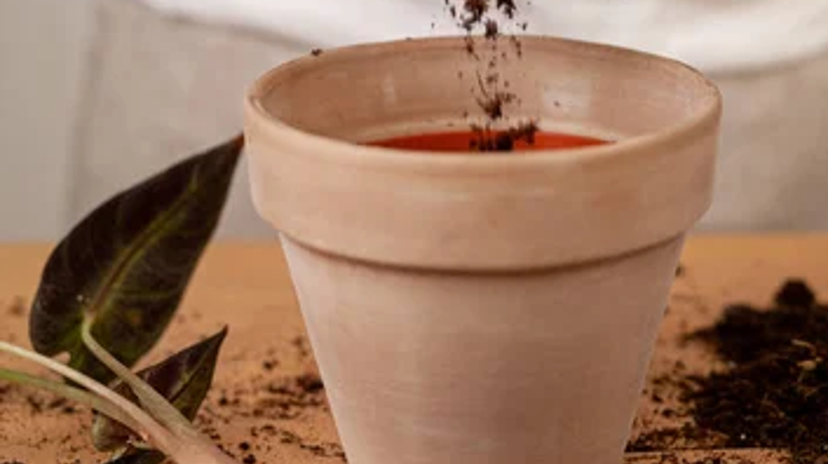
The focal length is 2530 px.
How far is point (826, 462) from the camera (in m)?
0.886
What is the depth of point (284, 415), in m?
0.958
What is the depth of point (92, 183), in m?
1.279
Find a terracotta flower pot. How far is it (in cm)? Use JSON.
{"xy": [482, 263], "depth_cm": 80.5}
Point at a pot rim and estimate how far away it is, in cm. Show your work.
Location: (470, 155)
Edges: (245, 108), (718, 113)
Apparent size = √((718 − 245)² + (113 − 108)²) = 473 px
Real size ≈ 15.1 cm
Depth = focal length × real size / apparent size = 2530 × 15.1 / 473 = 80.8 cm
